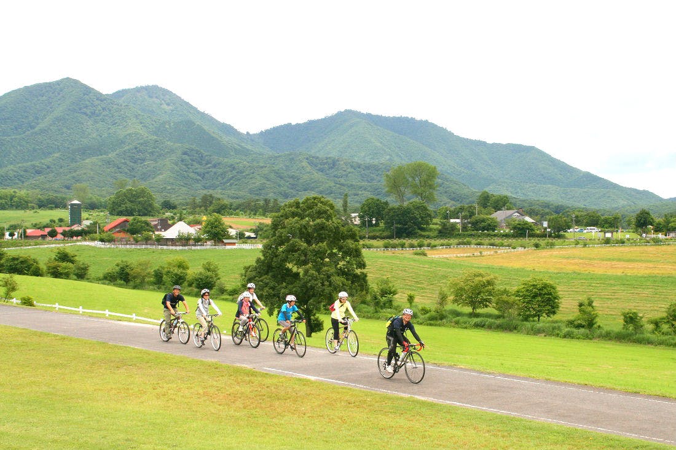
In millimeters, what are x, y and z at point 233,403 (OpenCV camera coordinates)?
(-2491, 4276, 14938)

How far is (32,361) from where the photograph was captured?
2005 centimetres

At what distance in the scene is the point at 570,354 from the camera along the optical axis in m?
37.3

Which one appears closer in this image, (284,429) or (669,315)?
(284,429)

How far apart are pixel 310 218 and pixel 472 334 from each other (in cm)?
1858

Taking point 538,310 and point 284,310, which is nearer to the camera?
point 284,310

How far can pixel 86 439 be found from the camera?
463 inches

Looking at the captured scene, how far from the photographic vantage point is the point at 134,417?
44.4ft

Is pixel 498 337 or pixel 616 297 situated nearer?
pixel 498 337

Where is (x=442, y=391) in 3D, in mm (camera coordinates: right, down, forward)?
(2728, 4353, 16266)

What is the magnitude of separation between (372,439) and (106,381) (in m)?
8.75

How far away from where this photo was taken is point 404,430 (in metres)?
12.8

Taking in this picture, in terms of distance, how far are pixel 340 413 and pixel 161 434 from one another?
3.93 meters

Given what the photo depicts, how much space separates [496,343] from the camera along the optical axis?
42.8m

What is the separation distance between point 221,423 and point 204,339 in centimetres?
1029

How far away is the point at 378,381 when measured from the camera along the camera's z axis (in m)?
17.5

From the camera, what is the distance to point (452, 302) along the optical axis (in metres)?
62.4

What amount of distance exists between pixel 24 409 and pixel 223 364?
647 centimetres

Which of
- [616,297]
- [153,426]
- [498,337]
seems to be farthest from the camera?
[616,297]

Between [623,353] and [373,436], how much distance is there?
32.9 meters

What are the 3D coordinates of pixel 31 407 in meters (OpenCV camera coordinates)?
(-6.97, 4.16, 14.19)

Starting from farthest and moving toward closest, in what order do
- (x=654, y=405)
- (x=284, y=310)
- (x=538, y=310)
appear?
1. (x=538, y=310)
2. (x=284, y=310)
3. (x=654, y=405)

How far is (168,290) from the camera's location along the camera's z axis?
246 ft
